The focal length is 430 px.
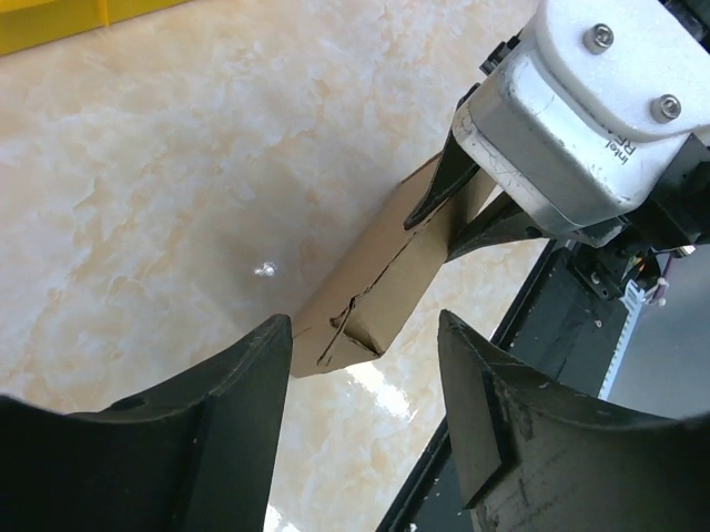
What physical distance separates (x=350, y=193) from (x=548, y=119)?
0.986 feet

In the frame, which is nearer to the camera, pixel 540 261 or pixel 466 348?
pixel 466 348

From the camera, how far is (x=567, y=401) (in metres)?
0.074

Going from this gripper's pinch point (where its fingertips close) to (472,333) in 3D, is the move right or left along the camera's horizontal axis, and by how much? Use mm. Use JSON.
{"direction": "right", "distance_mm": 30}

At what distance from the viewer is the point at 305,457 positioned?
304 millimetres

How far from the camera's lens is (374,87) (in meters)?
0.427

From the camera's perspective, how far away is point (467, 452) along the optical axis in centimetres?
10.2

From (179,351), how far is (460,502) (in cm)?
24.9

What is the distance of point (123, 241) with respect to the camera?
0.288 metres

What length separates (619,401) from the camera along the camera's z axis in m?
0.458

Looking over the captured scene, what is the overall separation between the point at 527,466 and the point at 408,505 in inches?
12.04

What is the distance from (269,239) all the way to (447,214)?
15.4 cm

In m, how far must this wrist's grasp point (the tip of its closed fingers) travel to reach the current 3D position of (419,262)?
0.081

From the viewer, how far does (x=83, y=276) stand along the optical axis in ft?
0.894

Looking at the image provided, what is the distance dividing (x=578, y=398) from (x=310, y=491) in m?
0.270

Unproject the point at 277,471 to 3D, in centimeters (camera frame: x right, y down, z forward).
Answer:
(-5.6, 14.0, 29.3)

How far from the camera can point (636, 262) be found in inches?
21.28

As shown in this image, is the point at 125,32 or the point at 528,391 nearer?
the point at 528,391

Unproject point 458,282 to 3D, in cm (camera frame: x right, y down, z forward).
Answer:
(9.3, 1.4, 40.9)

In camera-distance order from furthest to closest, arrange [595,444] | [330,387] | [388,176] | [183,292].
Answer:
[388,176], [330,387], [183,292], [595,444]

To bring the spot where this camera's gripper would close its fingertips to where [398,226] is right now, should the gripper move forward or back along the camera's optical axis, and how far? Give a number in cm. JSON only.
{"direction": "forward", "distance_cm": 11.8}

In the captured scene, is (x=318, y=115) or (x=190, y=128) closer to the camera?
(x=190, y=128)

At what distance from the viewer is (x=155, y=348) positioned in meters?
0.280

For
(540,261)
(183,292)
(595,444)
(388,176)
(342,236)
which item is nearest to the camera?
(595,444)

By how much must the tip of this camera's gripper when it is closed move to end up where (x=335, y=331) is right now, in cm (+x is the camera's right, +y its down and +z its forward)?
(-1.2, 1.1, 5.1)

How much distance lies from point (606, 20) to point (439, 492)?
1.125 feet

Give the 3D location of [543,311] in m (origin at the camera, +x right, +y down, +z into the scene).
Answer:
(0.188, 0.047, 0.446)
